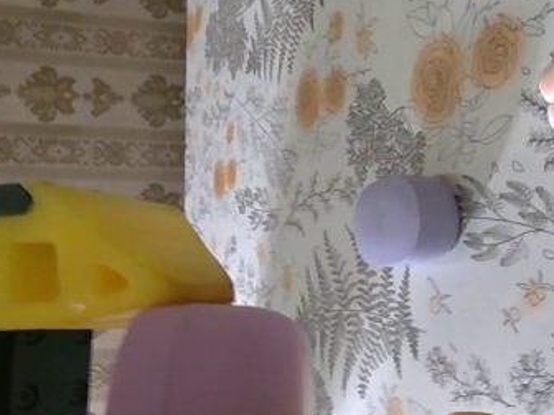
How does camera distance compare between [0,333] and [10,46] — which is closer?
[0,333]

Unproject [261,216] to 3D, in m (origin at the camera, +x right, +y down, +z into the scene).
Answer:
(-0.013, 0.007, 0.524)

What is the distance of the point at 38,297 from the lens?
0.11 metres

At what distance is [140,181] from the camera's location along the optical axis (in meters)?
0.83

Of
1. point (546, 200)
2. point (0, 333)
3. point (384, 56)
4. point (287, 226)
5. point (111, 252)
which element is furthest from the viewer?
point (287, 226)

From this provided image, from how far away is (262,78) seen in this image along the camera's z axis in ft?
1.71

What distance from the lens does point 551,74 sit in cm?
21.7

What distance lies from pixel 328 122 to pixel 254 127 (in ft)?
0.46

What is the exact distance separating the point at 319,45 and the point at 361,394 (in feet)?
0.73

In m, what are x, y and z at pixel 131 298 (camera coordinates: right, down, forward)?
(-0.023, 0.014, 0.102)

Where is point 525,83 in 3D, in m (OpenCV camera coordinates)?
(0.096, -0.048, 0.247)

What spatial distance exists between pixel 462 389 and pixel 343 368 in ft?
0.37

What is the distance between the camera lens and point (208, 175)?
2.207ft

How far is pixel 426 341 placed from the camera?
0.31 meters

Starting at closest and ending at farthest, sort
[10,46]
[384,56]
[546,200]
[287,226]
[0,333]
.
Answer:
1. [0,333]
2. [546,200]
3. [384,56]
4. [287,226]
5. [10,46]

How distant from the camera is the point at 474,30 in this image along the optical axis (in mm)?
276

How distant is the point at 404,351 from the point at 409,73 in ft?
0.46

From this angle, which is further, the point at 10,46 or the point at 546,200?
the point at 10,46

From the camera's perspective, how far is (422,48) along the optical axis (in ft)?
1.02

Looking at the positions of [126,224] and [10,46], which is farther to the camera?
[10,46]

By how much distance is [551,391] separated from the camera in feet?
0.77

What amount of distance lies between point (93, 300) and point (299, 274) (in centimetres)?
35.1

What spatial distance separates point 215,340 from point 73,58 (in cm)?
78.6
